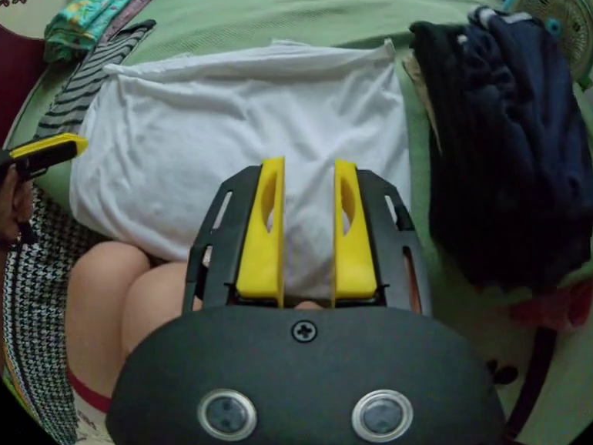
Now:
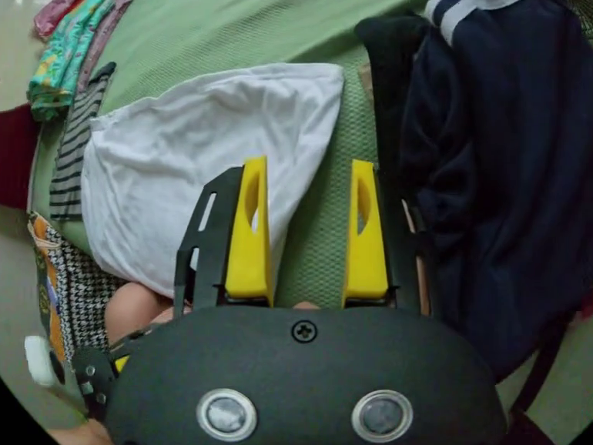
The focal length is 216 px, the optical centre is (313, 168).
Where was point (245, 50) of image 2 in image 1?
[301, 32]
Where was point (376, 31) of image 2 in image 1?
[427, 30]
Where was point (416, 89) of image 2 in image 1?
[470, 41]
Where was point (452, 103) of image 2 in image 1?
[492, 47]
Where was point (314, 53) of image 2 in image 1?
[367, 43]
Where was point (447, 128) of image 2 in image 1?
[492, 56]
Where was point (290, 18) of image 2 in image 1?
[341, 20]
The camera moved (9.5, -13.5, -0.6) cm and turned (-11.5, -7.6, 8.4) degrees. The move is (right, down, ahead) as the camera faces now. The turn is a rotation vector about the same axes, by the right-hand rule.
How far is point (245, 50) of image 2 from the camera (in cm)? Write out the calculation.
Match in image 1: (301, 32)
Lens distortion: too large to triangulate
Estimated depth ≈ 32.7 cm
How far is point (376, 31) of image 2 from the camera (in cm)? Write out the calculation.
Match in image 1: (427, 30)
Lens distortion: too large to triangulate
Estimated depth ≈ 17.8 cm
